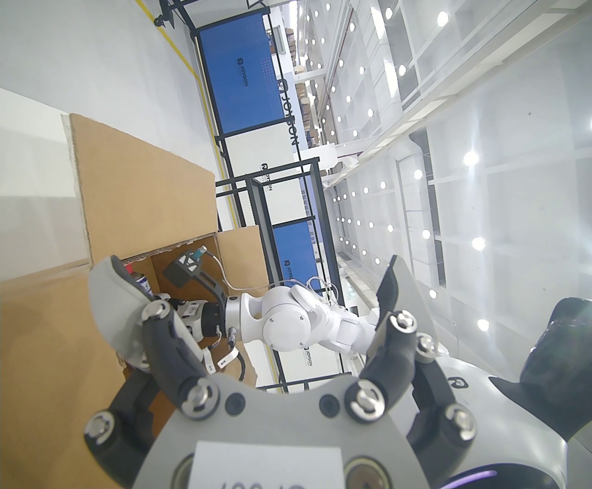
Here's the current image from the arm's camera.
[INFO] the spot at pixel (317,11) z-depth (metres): 4.59
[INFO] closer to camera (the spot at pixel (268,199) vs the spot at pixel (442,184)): spot at pixel (268,199)
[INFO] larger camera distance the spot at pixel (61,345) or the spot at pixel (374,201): spot at pixel (374,201)
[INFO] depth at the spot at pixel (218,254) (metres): 0.46
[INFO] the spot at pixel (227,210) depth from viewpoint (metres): 2.94
